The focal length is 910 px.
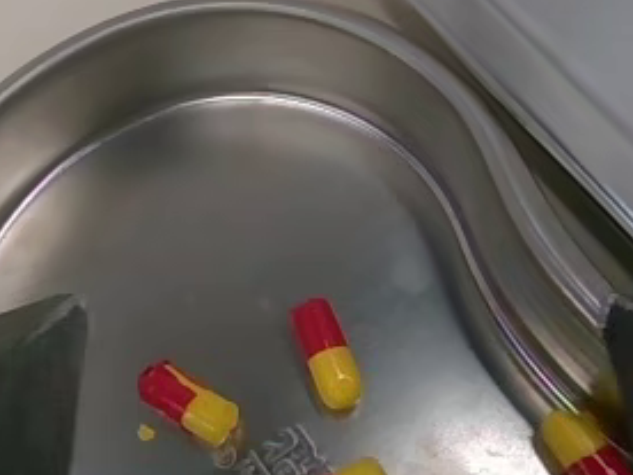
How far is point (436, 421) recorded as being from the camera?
5.67 inches

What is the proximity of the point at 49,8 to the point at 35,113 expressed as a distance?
0.155 ft

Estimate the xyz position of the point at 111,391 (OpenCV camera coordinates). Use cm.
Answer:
(-3.4, 2.5, 14.9)

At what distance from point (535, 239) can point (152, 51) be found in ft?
0.245

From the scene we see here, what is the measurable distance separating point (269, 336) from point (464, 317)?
0.032 m

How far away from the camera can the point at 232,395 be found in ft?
0.484

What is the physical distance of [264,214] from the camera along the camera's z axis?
0.161 metres

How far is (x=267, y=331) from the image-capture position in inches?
5.99

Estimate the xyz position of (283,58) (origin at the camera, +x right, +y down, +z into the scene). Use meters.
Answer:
(-0.006, -0.032, 0.164)

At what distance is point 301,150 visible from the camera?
16.6 centimetres

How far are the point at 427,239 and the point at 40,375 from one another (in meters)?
0.088

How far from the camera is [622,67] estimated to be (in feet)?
0.572

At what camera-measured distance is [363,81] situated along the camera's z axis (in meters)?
0.159

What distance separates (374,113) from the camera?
0.538ft

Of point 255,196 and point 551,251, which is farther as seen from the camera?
point 255,196

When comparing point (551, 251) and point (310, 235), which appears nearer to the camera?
point (551, 251)

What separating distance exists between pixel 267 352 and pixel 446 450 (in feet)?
0.108

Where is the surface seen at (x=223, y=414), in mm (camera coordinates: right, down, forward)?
(-15, 27, 140)

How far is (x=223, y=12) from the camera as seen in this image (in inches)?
6.25

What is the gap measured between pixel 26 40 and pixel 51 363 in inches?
4.73
